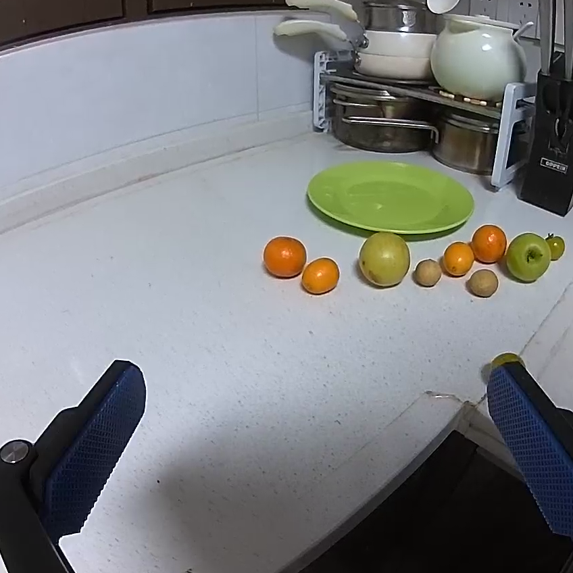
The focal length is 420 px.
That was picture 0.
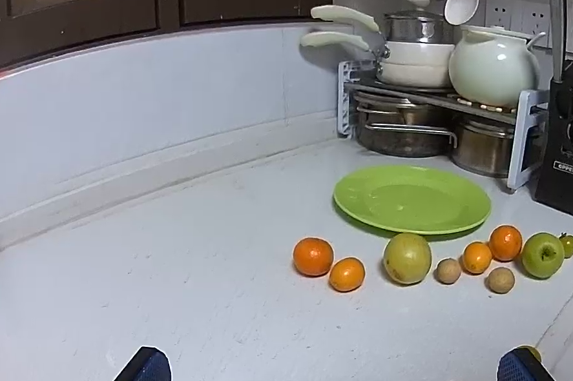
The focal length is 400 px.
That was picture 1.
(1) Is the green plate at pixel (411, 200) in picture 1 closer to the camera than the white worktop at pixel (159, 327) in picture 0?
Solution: no
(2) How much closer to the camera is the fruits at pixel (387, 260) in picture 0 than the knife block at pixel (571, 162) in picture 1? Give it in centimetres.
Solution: 14.3
